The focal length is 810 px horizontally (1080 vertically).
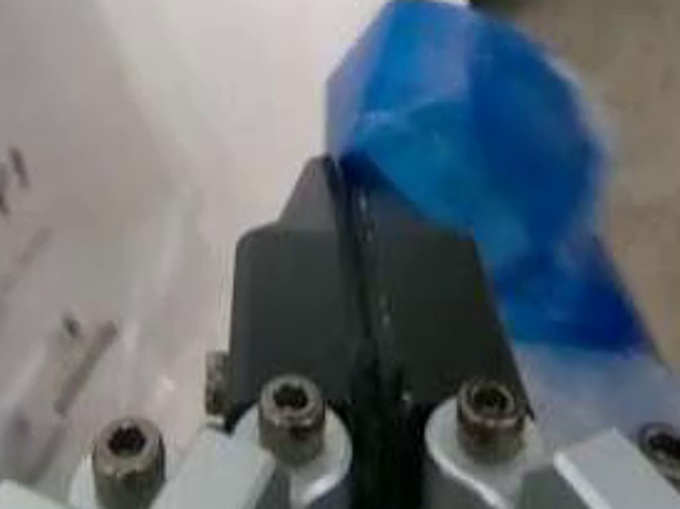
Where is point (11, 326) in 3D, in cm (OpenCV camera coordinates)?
(-13.4, 2.2, 31.9)

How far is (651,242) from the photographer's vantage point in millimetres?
662

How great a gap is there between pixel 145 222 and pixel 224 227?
0.300 ft

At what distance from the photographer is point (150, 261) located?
0.366m

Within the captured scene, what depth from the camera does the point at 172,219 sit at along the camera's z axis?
37.2cm

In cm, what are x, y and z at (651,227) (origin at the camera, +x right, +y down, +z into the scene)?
(25.0, -1.7, 67.1)

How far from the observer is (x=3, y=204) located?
0.306 metres

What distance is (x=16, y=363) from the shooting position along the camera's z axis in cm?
32.3

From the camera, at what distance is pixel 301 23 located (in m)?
0.462

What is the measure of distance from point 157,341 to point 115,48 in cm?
10.6

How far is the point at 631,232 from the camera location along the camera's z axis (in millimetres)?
671

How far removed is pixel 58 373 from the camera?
0.340 metres

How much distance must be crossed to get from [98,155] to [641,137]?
545 millimetres

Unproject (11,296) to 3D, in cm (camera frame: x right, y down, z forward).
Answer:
(-13.3, 1.3, 31.6)

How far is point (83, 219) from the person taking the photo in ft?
1.097
